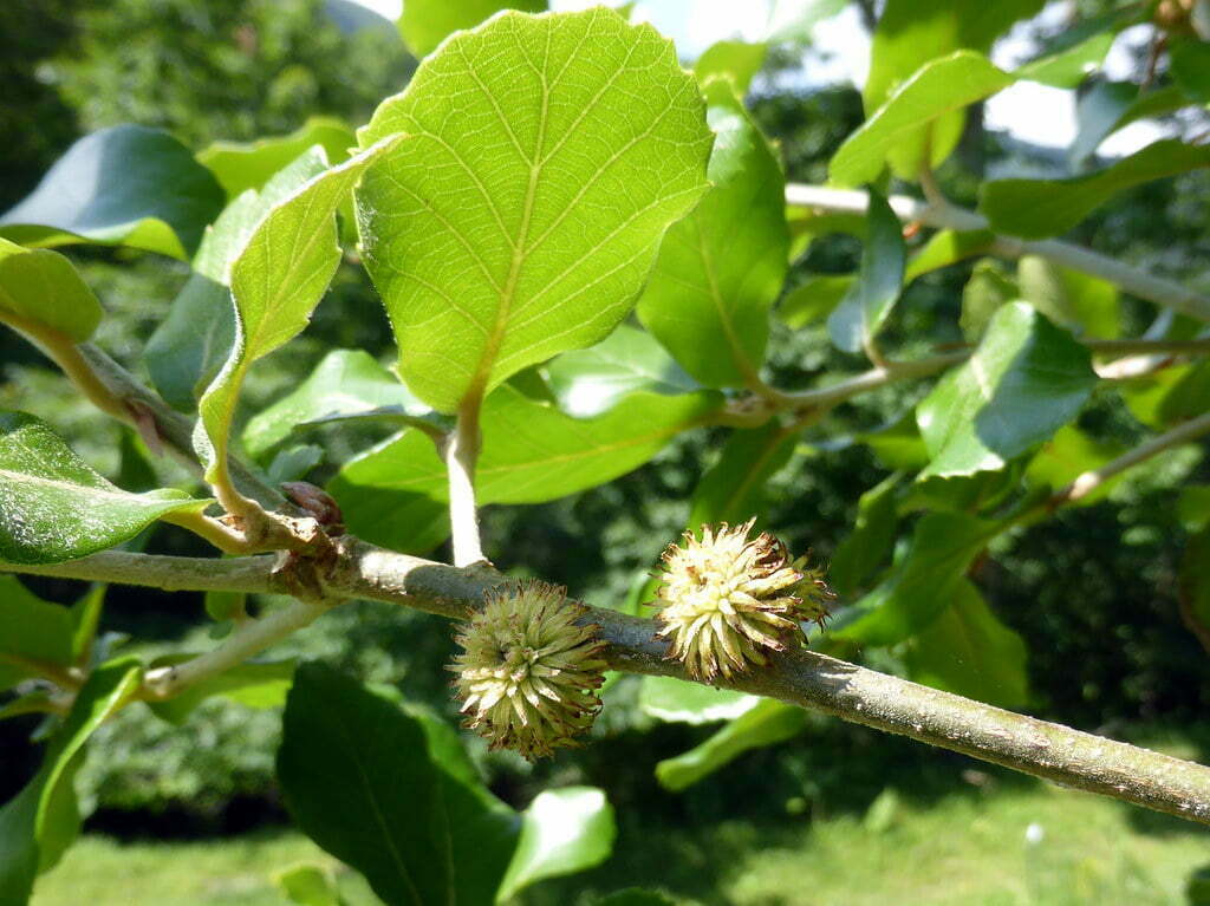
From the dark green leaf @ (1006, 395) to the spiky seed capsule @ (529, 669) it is 11.2 cm.
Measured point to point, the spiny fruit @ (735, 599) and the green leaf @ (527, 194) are 6.3 cm apart.
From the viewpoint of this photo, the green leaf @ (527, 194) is 19.7 cm away.
